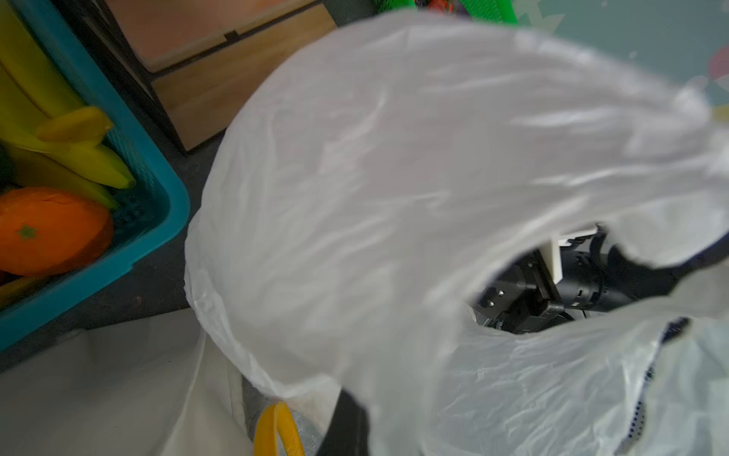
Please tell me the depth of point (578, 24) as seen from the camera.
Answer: 46.6 cm
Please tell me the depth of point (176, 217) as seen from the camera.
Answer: 21.6 cm
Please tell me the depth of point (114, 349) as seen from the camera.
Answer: 26.5 cm
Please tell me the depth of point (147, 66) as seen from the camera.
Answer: 16.9 cm
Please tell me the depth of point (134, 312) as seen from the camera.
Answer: 27.8 cm
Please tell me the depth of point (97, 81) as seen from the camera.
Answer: 19.8 cm
